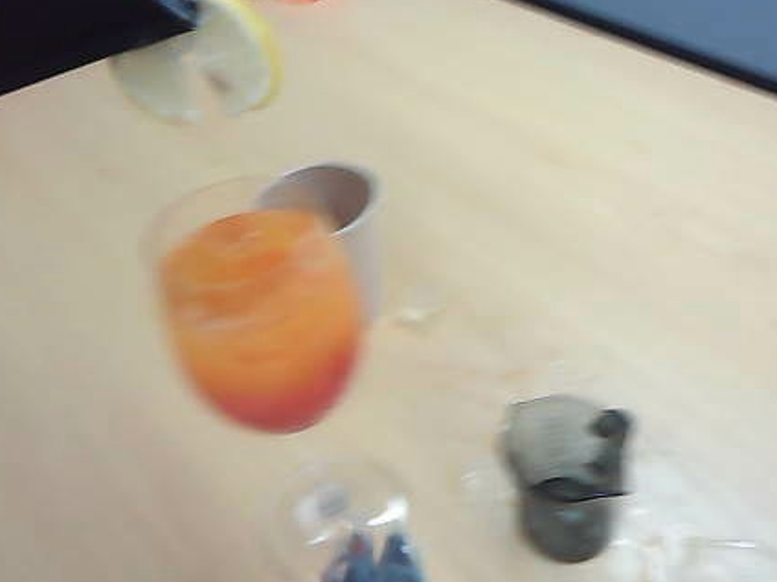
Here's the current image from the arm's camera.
Query: Is the lemon slice @ <232, 52> left or right of the gripper, and by how much?
Result: 0.08 m to the left
Query: How much reach is still needed along the approach axis to get level with the lemon slice @ <232, 52>?
Result: 0.22 m
